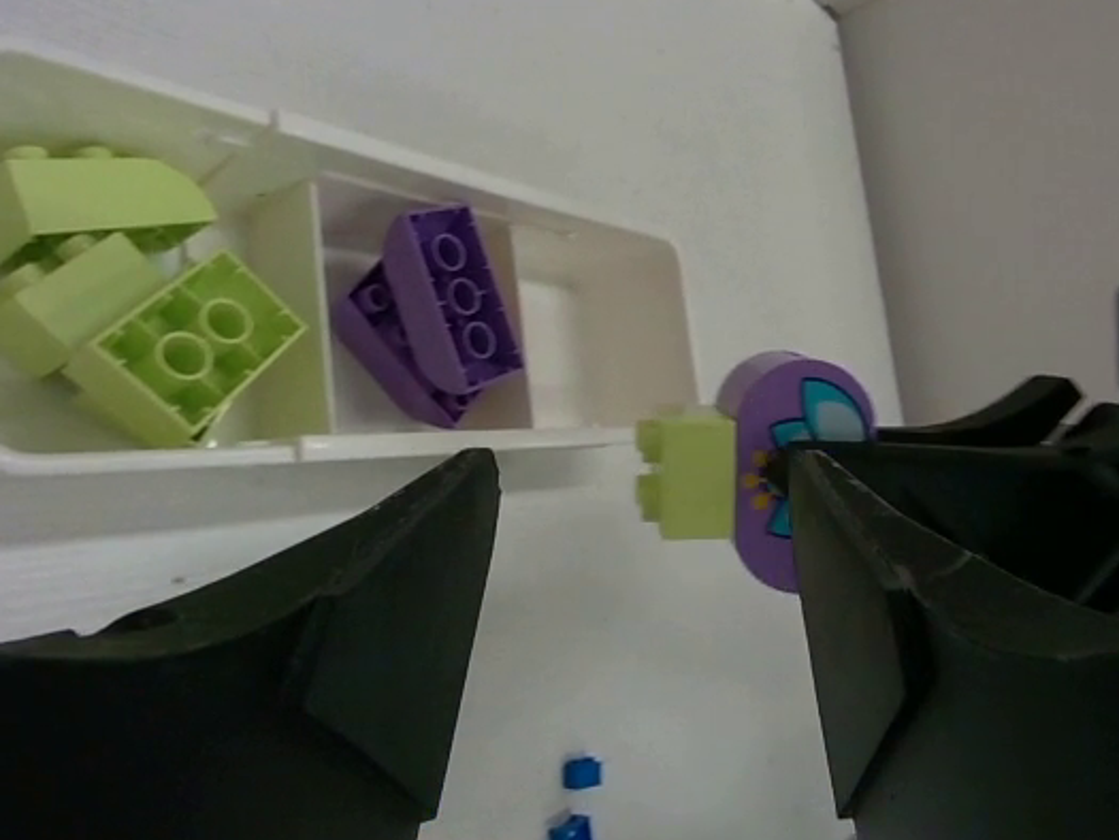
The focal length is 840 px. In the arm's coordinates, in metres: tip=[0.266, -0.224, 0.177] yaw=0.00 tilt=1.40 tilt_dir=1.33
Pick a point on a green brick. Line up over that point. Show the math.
Green brick: at (182, 354)
Going straight down, the gripper lands at: (190, 566)
Gap right in the picture ≈ -0.032 m
Gap up in the picture ≈ 0.045 m
Picture right, in the arm's axes = (cos(yaw), sin(yaw)) = (cos(0.00), sin(0.00)) = (1.000, 0.000)
Picture up, in the arm's axes = (-sin(yaw), cos(yaw)) = (0.000, 1.000)
Move = gap right · picture right + gap up · picture up = -0.032 · (1.000, 0.000) + 0.045 · (0.000, 1.000) = (-0.032, 0.045) m
Goal = tip + move = (0.266, -0.224) + (-0.032, 0.045) = (0.234, -0.179) m
Length of the move = √((-0.032)² + 0.045²) = 0.055 m
Lined up to begin with (within 0.02 m)? 0.055 ≥ 0.02, so no
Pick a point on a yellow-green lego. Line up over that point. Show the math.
Yellow-green lego: at (685, 493)
Going straight down, the gripper lands at: (190, 566)
Gap right in the picture ≈ 0.057 m
Gap up in the picture ≈ 0.012 m
Picture right, in the arm's axes = (cos(yaw), sin(yaw)) = (cos(0.00), sin(0.00)) = (1.000, 0.000)
Picture up, in the arm's axes = (-sin(yaw), cos(yaw)) = (0.000, 1.000)
Move = gap right · picture right + gap up · picture up = 0.057 · (1.000, 0.000) + 0.012 · (0.000, 1.000) = (0.057, 0.012) m
Goal = tip + move = (0.266, -0.224) + (0.057, 0.012) = (0.323, -0.212) m
Length of the move = √(0.057² + 0.012²) = 0.058 m
Lined up to begin with (within 0.02 m)? 0.058 ≥ 0.02, so no
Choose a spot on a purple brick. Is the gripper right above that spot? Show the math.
Purple brick: at (452, 310)
Going straight down, the gripper lands at: (190, 566)
Gap right in the picture ≈ 0.045 m
Gap up in the picture ≈ 0.087 m
Picture right, in the arm's axes = (cos(yaw), sin(yaw)) = (cos(0.00), sin(0.00)) = (1.000, 0.000)
Picture up, in the arm's axes = (-sin(yaw), cos(yaw)) = (0.000, 1.000)
Move = gap right · picture right + gap up · picture up = 0.045 · (1.000, 0.000) + 0.087 · (0.000, 1.000) = (0.045, 0.087) m
Goal = tip + move = (0.266, -0.224) + (0.045, 0.087) = (0.311, -0.137) m
Length of the move = √(0.045² + 0.087²) = 0.098 m
Lined up (within 0.02 m)? 0.098 ≥ 0.02, so no
